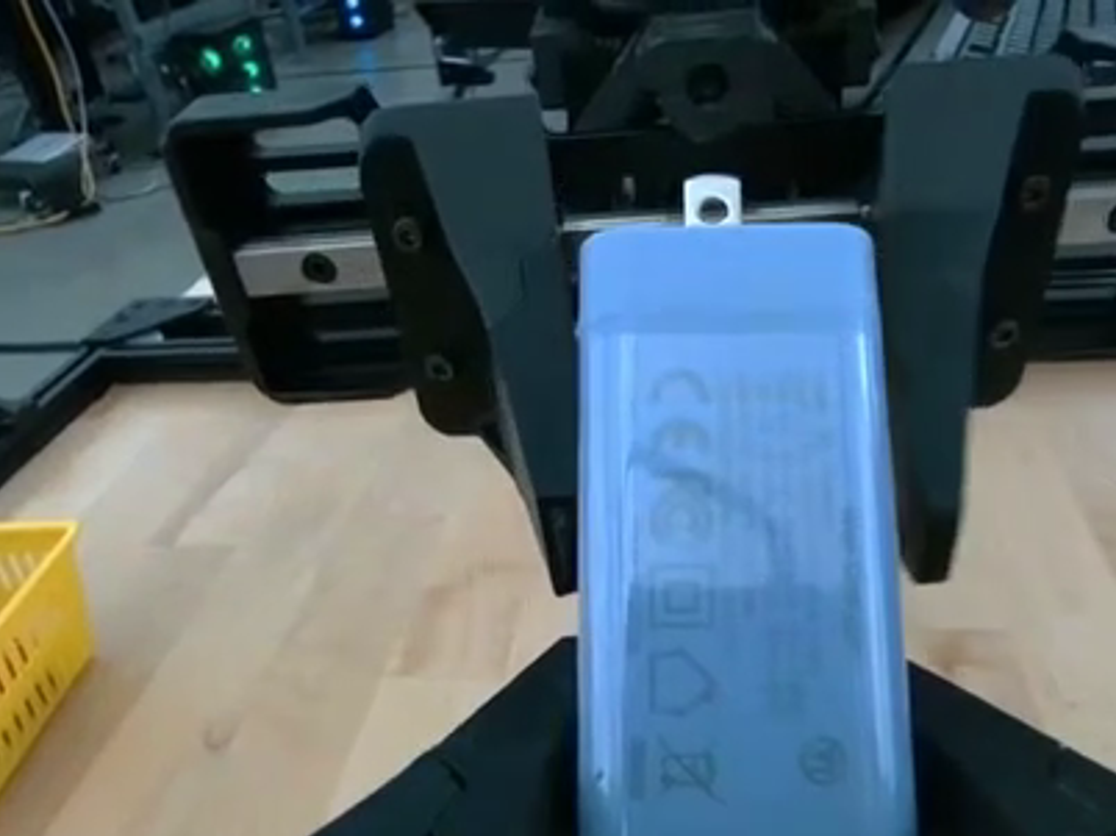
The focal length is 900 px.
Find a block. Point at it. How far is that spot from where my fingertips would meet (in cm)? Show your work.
Where the fingertips would meet: pixel (707, 667), depth ≈ 11.0 cm
Block: pixel (739, 542), depth ≈ 7.1 cm
Ahead = object depth − fingertip depth = 7.1 − 11.0 = -3.9 cm
Right of the fingertips ≈ -0.1 cm
Down from the fingertips ≈ -1.6 cm
Distance = √(ahead² + right² + down²) = √((-3.9)² + (-0.1)² + (-1.6)²) = 4.2 cm
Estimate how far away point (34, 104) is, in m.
3.93
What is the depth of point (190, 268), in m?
3.05
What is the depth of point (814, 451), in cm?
7.1
